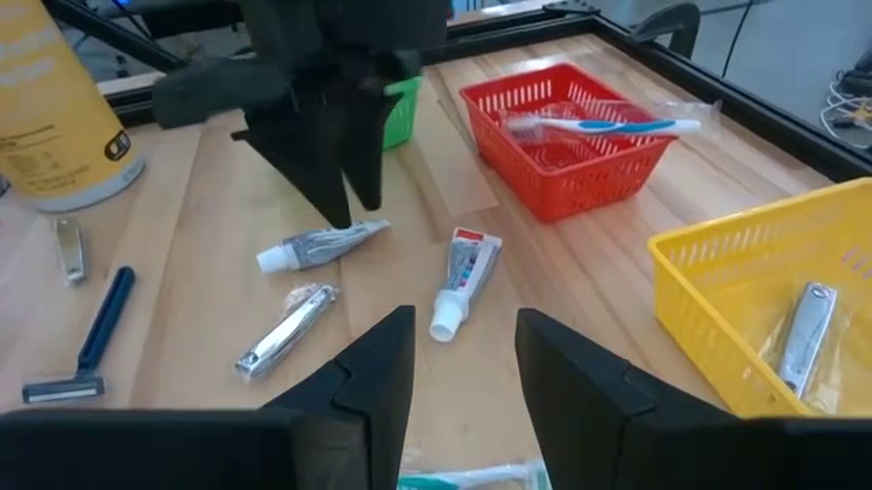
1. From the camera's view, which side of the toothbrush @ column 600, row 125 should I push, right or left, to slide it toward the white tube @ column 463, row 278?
Right.
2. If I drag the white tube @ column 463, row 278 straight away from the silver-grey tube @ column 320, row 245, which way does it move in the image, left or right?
Right.
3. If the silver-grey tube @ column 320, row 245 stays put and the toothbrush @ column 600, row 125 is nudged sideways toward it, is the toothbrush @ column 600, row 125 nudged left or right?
Left.
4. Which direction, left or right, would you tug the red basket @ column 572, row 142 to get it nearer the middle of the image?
Left.
